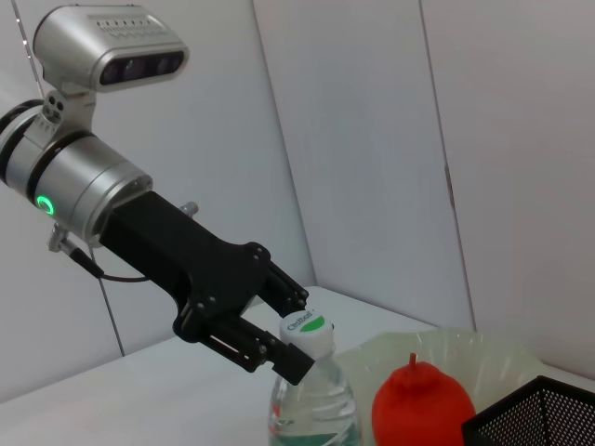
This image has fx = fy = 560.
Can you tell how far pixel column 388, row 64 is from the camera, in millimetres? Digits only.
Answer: 649
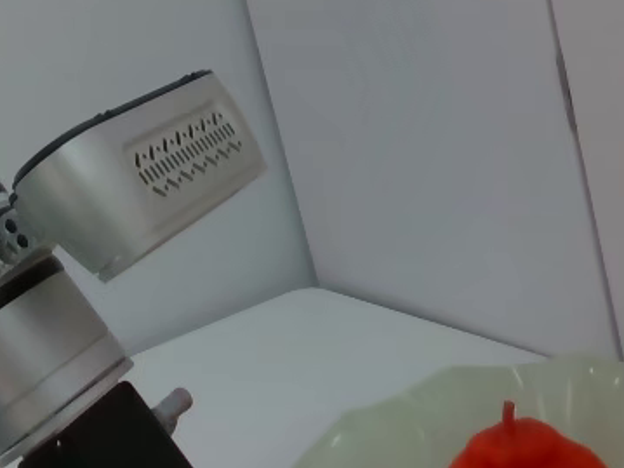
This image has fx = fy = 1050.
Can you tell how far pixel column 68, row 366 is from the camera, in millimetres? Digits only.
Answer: 368
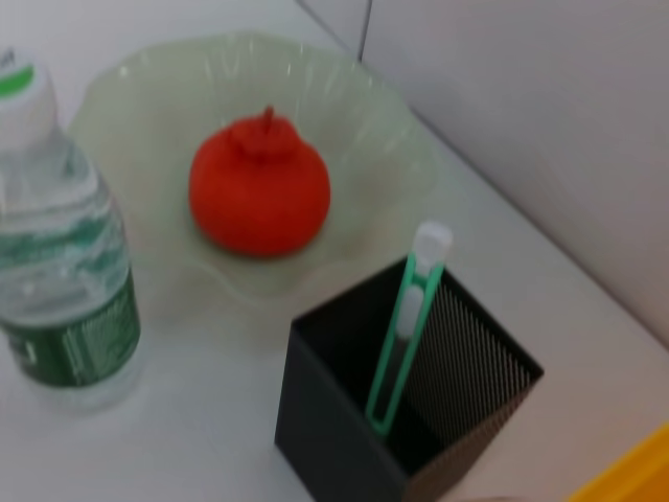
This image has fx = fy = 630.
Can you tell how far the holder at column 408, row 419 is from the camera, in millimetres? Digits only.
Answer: 332
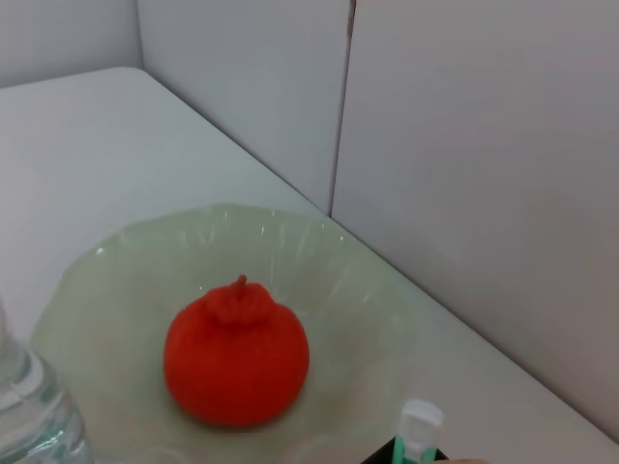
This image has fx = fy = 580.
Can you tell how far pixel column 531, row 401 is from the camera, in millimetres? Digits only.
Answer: 380
